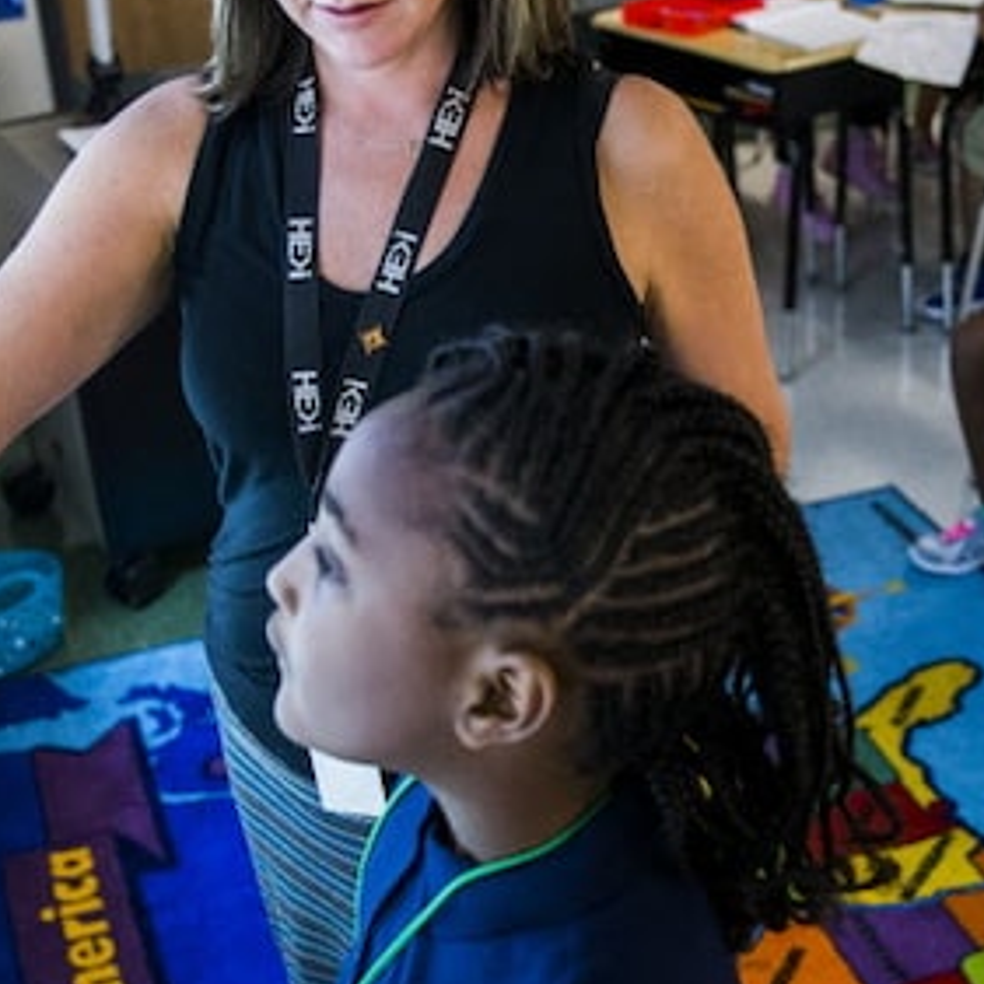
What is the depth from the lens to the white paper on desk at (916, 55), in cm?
402.0
